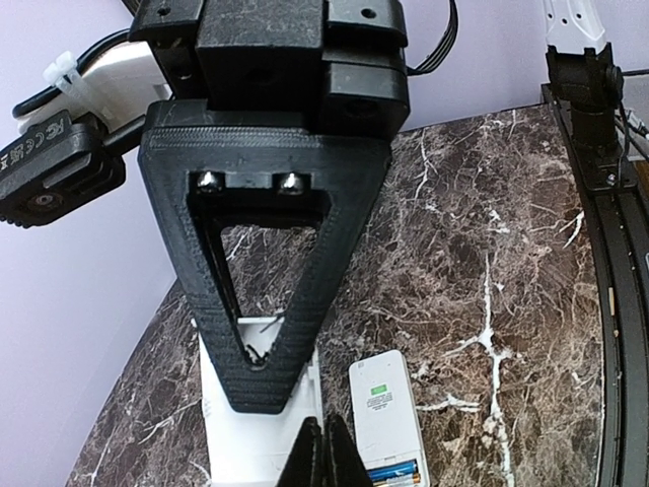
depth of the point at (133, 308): 63cm.
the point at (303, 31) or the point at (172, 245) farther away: The point at (172, 245).
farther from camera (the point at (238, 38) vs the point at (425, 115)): The point at (425, 115).
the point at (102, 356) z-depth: 56cm.
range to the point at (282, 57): 6cm.
